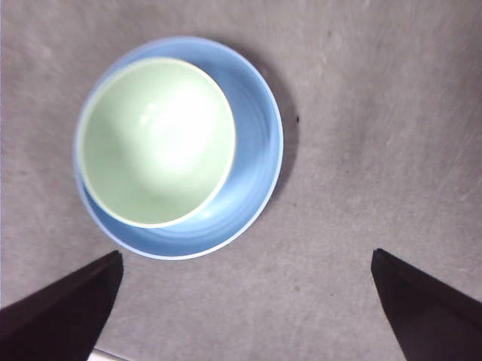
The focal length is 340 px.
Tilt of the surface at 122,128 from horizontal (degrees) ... 75°
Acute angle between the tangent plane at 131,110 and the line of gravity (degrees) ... 17°
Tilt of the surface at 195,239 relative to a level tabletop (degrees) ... 34°
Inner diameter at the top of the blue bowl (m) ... 0.190 m
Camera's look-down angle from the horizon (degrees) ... 75°
